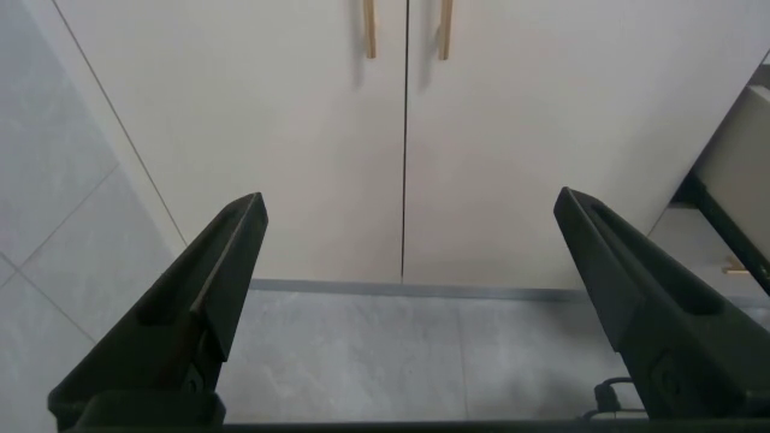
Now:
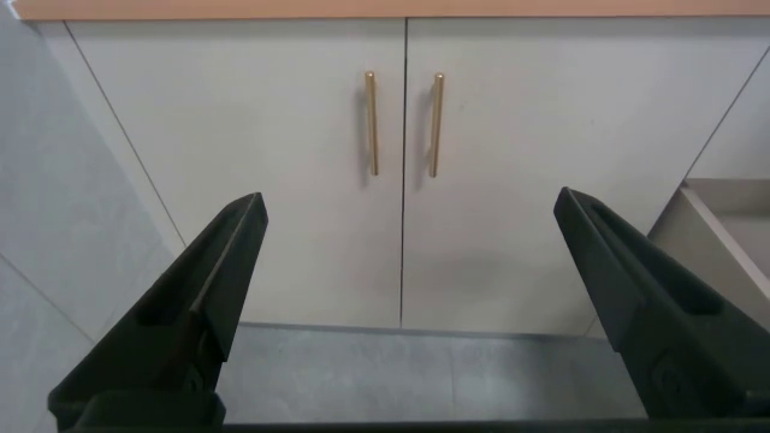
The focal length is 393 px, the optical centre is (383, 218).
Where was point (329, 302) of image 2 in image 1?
[319, 249]
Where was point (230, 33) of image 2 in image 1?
out of view
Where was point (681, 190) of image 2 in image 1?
[747, 89]
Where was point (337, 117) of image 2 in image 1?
out of view
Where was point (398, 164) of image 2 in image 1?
[399, 47]
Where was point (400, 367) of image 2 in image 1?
[401, 330]
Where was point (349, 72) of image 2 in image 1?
out of view
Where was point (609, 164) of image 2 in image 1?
[659, 45]
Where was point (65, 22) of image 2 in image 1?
out of view
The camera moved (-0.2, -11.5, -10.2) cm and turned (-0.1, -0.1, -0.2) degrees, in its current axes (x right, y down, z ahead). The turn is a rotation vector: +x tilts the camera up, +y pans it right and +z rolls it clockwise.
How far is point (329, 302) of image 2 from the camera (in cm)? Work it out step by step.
Match in image 1: (319, 249)
Lens distortion: small
With the camera's turn undone = (319, 249) rotated by (0.1, 0.1, 0.2) degrees = (320, 248)
Shift in y = 248 - 302 = -54 px
Pixels from centre = 248 - 218 = 30 px
Depth = (focal length · move down - pixels from centre · move ahead) / shift = (393 · (-11.5) - 30 · (-10.2)) / (-54) = (-4519.5 - (-306)) / (-54) = -4213.5 / (-54) = 78.0 cm
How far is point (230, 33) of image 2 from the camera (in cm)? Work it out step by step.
Match in image 1: out of view, so can't triangulate
Depth by eye ≈ 41.4 cm
